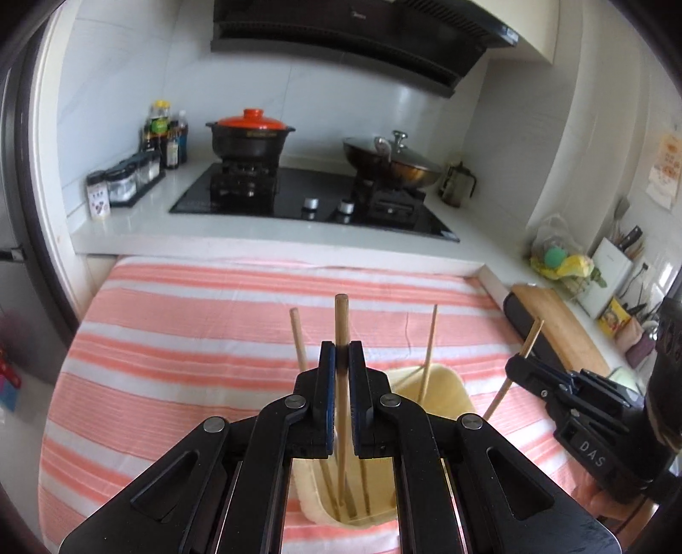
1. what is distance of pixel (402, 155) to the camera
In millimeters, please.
648 millimeters
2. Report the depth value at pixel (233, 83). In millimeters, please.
686 millimeters
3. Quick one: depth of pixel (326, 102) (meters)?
0.804 meters
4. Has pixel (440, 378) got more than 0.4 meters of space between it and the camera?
no
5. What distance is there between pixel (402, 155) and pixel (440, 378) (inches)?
23.8 inches
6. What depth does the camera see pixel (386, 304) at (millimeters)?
495 millimeters
